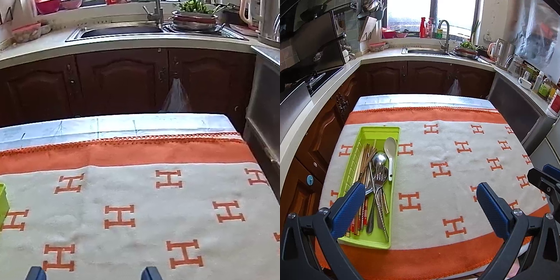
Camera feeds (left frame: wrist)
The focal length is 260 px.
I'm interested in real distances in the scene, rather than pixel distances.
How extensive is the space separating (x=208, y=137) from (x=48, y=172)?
34.4 centimetres

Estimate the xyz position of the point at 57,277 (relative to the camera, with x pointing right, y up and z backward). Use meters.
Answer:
(-0.105, -0.176, -0.286)

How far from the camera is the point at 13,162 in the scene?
0.496 meters

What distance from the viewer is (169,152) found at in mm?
508

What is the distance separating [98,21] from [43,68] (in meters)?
0.593

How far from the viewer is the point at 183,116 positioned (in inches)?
25.22

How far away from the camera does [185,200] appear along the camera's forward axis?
0.404 meters

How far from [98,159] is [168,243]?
0.223 m

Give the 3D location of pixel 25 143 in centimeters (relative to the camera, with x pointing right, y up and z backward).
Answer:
(-26.1, 0.0, -55.8)

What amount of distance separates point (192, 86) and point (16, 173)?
0.823 m

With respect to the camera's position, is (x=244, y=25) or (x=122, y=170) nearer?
(x=122, y=170)

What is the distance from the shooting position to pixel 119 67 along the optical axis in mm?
1015

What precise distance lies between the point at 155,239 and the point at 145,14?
134.4 cm

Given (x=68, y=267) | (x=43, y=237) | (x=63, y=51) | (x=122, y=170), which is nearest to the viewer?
(x=68, y=267)

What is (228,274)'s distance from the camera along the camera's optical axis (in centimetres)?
29.5

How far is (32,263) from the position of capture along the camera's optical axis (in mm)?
302

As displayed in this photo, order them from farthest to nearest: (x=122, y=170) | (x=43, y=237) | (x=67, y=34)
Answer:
(x=67, y=34), (x=122, y=170), (x=43, y=237)

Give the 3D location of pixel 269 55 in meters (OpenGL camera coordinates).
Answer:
(0.483, 0.337, -0.847)

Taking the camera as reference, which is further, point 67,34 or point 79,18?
point 79,18

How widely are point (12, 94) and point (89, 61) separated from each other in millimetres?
366

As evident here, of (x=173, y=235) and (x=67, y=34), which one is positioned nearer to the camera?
(x=173, y=235)

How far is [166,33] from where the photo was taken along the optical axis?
3.427 ft

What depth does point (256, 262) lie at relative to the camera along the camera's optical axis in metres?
0.306
